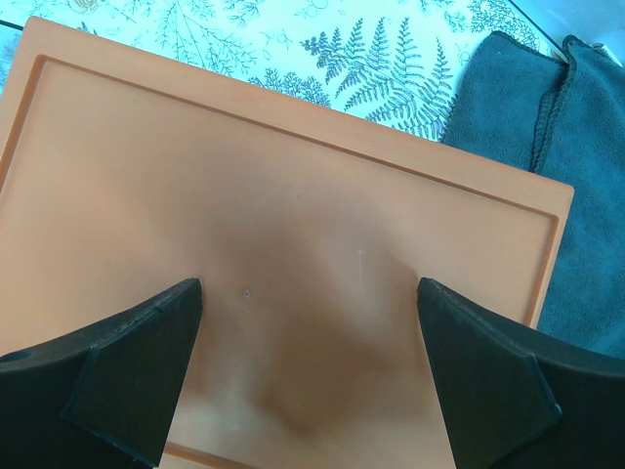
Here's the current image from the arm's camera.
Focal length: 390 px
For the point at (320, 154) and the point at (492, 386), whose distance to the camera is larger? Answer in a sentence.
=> The point at (320, 154) is farther.
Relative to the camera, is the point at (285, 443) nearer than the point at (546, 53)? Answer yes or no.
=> Yes
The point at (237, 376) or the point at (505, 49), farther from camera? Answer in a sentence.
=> The point at (505, 49) sits farther back.
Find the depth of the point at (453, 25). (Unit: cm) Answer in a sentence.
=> The point at (453, 25) sits about 30.6 centimeters away.
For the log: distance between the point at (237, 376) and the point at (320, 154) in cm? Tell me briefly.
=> Just about 9.3 centimeters.
